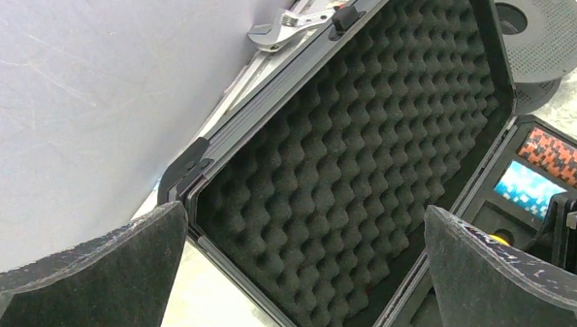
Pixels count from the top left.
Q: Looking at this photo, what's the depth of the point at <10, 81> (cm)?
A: Approx. 30.3cm
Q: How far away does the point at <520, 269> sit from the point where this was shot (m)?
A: Approx. 0.085m
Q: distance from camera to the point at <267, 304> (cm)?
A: Approx. 26.8cm
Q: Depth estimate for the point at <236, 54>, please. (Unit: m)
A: Approx. 0.569m
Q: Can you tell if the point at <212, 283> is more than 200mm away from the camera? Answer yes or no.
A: Yes
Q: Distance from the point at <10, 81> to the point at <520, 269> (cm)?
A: Approx. 33.5cm
